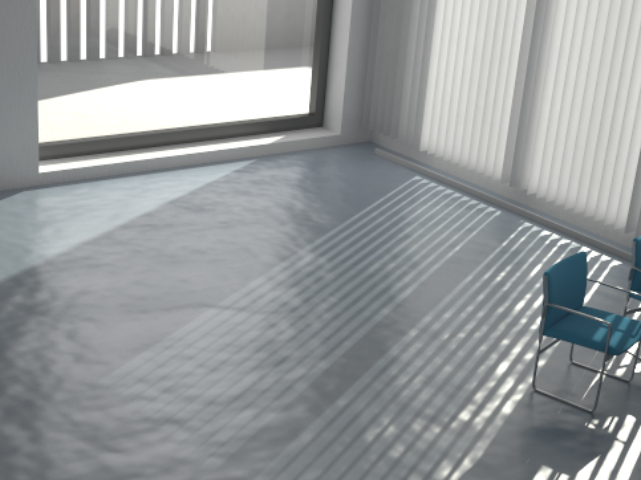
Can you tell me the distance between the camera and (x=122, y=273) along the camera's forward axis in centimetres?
771

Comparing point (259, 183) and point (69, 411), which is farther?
point (259, 183)

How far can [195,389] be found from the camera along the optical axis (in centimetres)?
630

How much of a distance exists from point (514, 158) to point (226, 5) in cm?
278

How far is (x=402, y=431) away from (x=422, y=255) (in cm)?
262

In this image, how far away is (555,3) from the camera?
29.9 ft

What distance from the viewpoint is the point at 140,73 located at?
9.86 m

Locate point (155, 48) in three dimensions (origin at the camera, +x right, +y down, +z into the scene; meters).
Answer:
(-1.36, -1.58, 9.88)

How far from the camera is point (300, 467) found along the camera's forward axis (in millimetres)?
5631

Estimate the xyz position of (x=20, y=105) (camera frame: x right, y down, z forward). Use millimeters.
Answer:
(-2237, -1001, 8936)

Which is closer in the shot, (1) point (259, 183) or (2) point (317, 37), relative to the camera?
(1) point (259, 183)

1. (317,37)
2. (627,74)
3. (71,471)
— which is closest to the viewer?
(71,471)

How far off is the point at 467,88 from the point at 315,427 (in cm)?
475

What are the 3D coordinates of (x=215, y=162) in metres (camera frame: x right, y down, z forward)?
(-0.90, -0.66, 10.19)

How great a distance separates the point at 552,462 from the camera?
586 centimetres

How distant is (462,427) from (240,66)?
5213 millimetres

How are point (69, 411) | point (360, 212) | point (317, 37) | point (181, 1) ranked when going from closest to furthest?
point (69, 411) → point (360, 212) → point (181, 1) → point (317, 37)

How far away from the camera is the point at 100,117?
384 inches

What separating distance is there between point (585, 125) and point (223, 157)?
10.2ft

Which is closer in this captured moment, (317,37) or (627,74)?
(627,74)

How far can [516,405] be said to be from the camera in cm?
641

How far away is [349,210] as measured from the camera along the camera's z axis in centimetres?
929

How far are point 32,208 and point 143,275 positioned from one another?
57.6 inches
